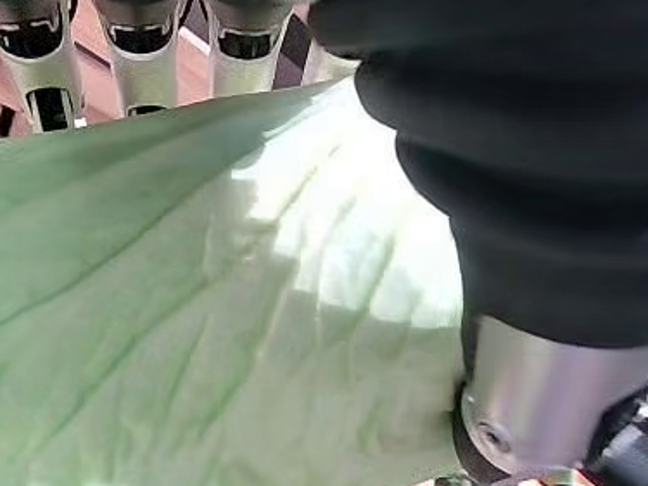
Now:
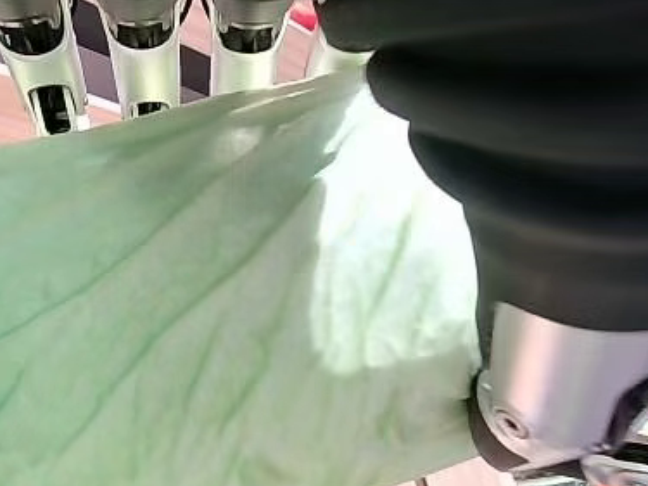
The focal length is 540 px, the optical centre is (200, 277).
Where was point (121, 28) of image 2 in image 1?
on the gripper
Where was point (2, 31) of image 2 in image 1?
on the gripper
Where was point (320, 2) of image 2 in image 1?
on the gripper
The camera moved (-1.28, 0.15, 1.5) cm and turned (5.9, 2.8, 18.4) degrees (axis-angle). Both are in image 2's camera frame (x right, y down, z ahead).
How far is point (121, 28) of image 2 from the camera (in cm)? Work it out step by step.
Same point in image 1: it moves with the camera, so can't triangulate
Estimated depth ~ 11.8 cm
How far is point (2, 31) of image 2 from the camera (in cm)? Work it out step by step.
Same point in image 1: it moves with the camera, so can't triangulate
Estimated depth ~ 11.6 cm
